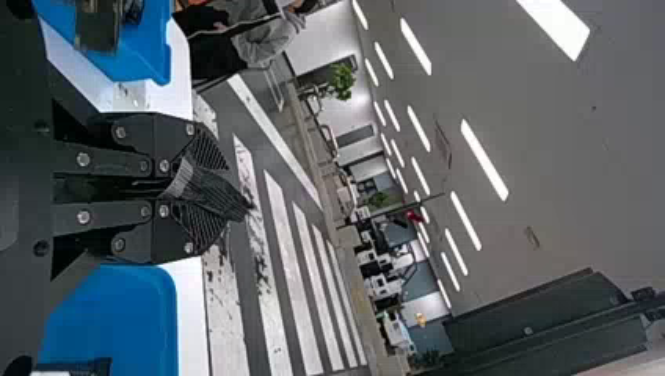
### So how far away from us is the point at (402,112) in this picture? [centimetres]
708.7 cm

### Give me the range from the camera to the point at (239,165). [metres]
3.257 m

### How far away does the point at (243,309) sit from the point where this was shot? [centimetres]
231.2 cm

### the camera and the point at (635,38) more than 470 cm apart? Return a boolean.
false

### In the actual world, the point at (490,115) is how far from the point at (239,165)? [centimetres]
292.5 cm

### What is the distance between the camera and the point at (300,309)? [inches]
133.7 in

